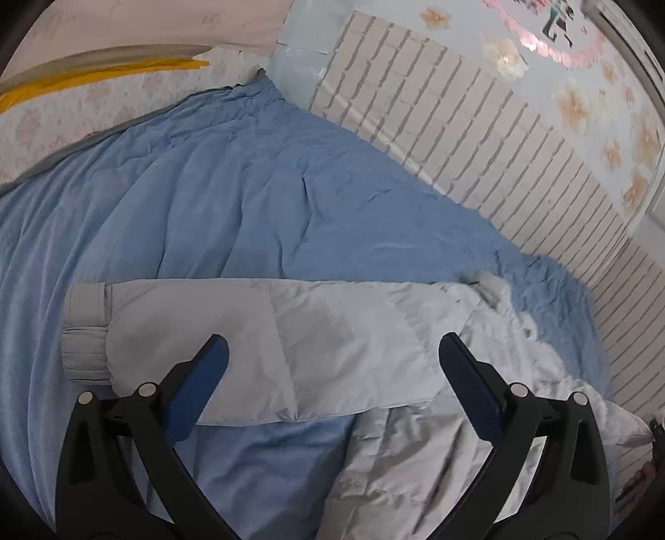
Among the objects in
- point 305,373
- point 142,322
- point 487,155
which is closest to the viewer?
point 142,322

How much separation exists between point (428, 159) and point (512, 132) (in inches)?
15.70

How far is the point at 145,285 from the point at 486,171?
3.743ft

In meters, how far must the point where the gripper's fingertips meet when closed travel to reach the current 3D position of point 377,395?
0.12

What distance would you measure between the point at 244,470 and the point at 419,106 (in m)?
1.13

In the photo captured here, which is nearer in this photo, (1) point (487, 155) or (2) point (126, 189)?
(2) point (126, 189)

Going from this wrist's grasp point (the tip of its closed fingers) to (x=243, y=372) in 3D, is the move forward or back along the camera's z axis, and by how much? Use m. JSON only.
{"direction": "forward", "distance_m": 0.051}

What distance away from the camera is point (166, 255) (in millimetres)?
267

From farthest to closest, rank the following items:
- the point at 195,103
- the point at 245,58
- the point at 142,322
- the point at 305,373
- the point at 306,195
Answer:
the point at 245,58 → the point at 195,103 → the point at 306,195 → the point at 305,373 → the point at 142,322

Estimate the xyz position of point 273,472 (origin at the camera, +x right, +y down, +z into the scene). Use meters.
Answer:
(-0.051, 0.179, 0.164)

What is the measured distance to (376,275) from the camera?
413 millimetres

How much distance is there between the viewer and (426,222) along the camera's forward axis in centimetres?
66.7

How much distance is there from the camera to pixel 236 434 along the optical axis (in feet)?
0.58

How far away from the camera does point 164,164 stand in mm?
367

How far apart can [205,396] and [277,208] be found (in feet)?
1.24

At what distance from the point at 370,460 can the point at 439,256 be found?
1.568 ft

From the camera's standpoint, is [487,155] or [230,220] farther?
[487,155]

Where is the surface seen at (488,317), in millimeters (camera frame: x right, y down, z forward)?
(279, 94, 391)

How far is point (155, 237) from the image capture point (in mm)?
272

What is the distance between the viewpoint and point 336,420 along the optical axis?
0.735ft

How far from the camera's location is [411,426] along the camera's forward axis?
0.694ft

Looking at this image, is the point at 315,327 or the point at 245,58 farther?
the point at 245,58

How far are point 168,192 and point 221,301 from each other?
0.25 m

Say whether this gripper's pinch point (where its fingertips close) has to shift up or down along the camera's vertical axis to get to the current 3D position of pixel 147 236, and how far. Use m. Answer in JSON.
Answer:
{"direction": "up", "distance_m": 0.071}

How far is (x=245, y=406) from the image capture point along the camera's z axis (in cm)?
16.5

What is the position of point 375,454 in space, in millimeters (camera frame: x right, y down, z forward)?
(39, 172, 185)

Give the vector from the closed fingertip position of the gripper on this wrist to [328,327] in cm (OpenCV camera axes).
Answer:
(-0.3, 2.6, 11.4)
